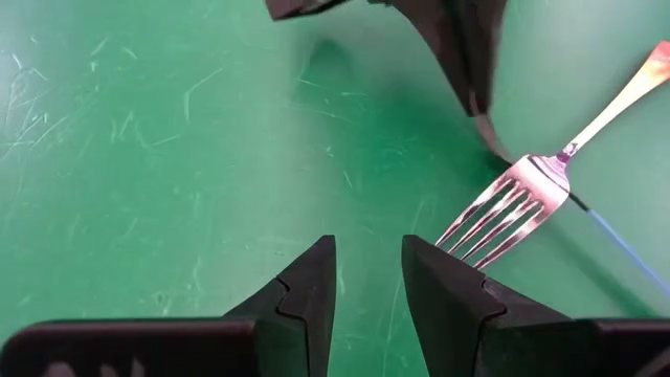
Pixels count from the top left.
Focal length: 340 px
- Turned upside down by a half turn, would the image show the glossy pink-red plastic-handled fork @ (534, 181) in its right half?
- No.
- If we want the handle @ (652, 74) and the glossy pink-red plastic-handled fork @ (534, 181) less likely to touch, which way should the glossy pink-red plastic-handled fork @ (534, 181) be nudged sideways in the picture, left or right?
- Left.
